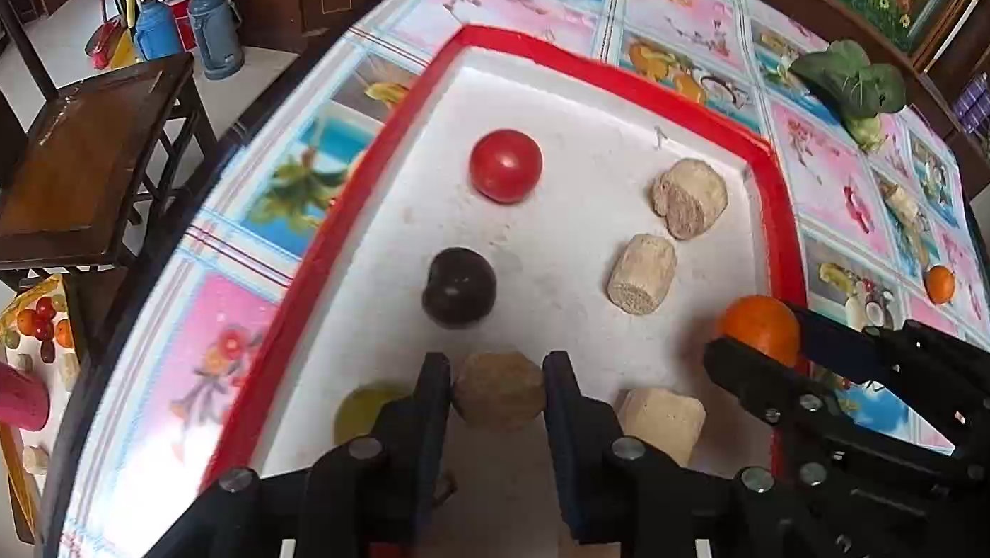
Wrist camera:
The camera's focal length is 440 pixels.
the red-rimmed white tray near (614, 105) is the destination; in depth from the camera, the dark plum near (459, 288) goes farther
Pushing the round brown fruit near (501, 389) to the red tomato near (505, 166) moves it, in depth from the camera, farther
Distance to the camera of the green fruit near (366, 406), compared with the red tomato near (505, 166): closer.
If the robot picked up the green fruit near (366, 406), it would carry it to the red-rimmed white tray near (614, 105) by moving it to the right in the frame.
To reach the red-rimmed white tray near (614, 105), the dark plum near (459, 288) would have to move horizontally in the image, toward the right.
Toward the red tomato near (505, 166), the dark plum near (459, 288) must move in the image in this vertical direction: up.
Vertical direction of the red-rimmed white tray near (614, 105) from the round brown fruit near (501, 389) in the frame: up
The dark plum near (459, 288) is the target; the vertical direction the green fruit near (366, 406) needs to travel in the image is up.
